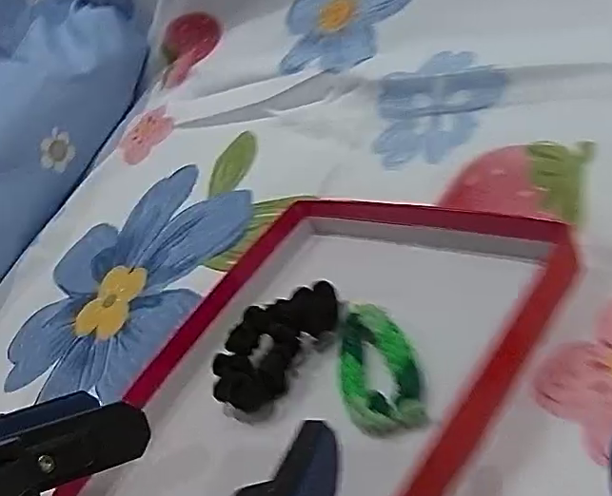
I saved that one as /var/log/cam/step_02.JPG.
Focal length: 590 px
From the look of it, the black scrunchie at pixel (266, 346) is 12.9 inches from the camera.
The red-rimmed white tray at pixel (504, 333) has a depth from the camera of 8.6 inches.
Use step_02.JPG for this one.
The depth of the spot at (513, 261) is 11.2 inches.
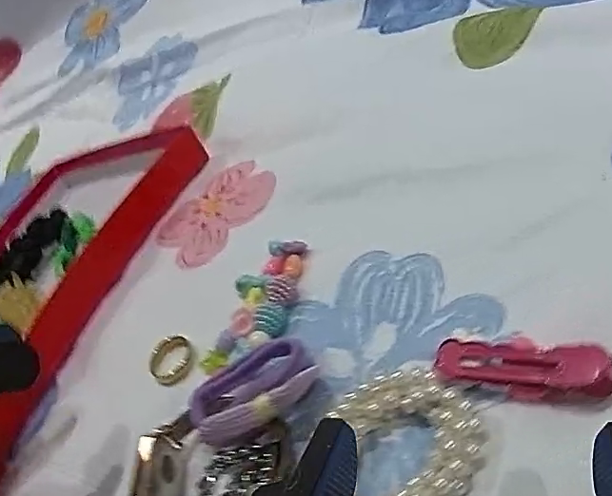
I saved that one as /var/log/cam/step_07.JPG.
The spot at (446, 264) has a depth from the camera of 8.6 inches.
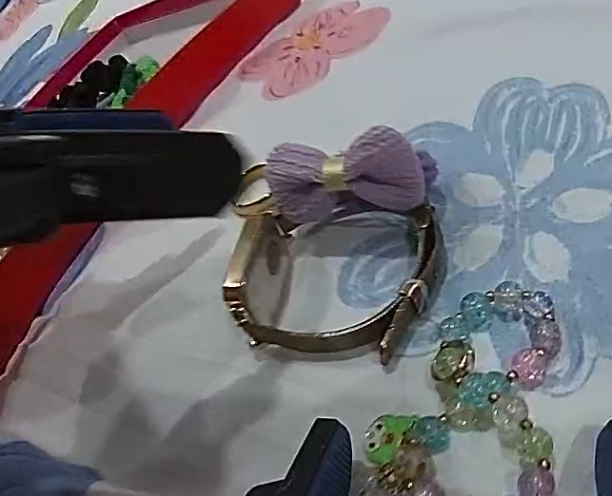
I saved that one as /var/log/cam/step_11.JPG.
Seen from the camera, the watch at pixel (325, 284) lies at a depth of 6.9 inches.
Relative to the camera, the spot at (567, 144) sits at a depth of 6.5 inches.
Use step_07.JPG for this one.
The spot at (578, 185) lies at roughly 8.4 inches from the camera.
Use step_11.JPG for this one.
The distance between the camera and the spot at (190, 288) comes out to 8.0 inches.
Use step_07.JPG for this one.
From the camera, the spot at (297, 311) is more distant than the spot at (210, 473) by 1.6 inches.
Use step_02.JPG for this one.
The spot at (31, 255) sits 24.8 inches from the camera.
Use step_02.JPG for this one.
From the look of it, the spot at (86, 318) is 19.1 inches from the camera.
